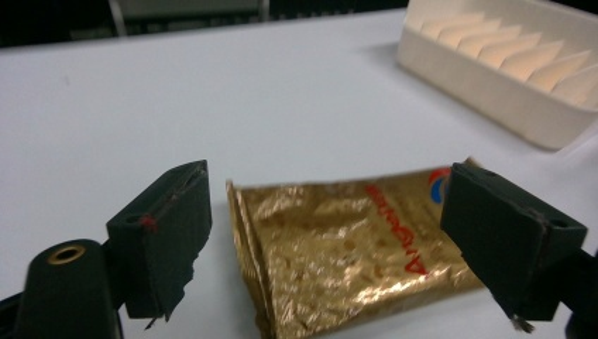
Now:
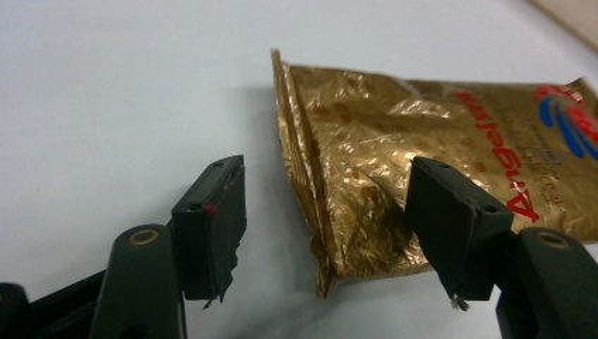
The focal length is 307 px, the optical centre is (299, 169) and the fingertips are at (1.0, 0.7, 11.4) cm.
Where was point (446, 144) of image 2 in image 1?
[355, 231]
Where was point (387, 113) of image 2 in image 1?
[312, 214]
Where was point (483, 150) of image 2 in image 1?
[383, 231]
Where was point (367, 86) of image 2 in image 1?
[298, 195]
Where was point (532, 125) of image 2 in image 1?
[423, 204]
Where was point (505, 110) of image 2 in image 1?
[403, 196]
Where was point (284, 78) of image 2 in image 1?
[236, 199]
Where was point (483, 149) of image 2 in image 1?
[383, 230]
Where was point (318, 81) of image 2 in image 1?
[261, 197]
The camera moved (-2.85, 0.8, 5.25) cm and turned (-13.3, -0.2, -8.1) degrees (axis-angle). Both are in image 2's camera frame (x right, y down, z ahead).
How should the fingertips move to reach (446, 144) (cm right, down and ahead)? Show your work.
In image 1: (355, 231)
Lens distortion: small
With the camera's turn undone = (355, 231) rotated by (13.3, 0.2, 8.1) degrees = (351, 166)
Parallax in x = 351 - 446 = -95 px
Pixels from centre = 351 - 299 = 52 px
Depth = (focal length * move right - pixels from centre * move ahead) / parallax = (307 * (-2.85) - 52 * 5.25) / (-95) = (-874.95 - 273) / (-95) = -1147.95 / (-95) = 12.1 cm
Right of the camera = (x - centre x) * depth / focal length = (446 - 299) * 12.1 / 307 = 5.8 cm
Down from the camera = (y - centre y) * depth / focal length = (144 - 169) * 12.1 / 307 = -1.0 cm
From the fingertips = (right, down, depth) - fingertips = (5.8, -1.0, 12.1) - (1.0, 0.7, 11.4) = (4.8, -1.7, 0.7) cm
Between the fingers? maybe
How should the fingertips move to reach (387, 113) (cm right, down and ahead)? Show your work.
In image 1: (312, 214)
Lens distortion: small
With the camera's turn undone = (312, 214) rotated by (13.3, 0.2, 8.1) degrees = (312, 144)
Parallax in x = 312 - 387 = -75 px
Pixels from centre = 312 - 299 = 13 px
Depth = (focal length * move right - pixels from centre * move ahead) / parallax = (307 * (-2.85) - 13 * 5.25) / (-75) = (-874.95 - 68.25) / (-75) = -943.2 / (-75) = 12.6 cm
Right of the camera = (x - centre x) * depth / focal length = (387 - 299) * 12.6 / 307 = 3.6 cm
Down from the camera = (y - centre y) * depth / focal length = (113 - 169) * 12.6 / 307 = -2.3 cm
From the fingertips = (right, down, depth) - fingertips = (3.6, -2.3, 12.6) - (1.0, 0.7, 11.4) = (2.6, -3.0, 1.2) cm
Between the fingers? no
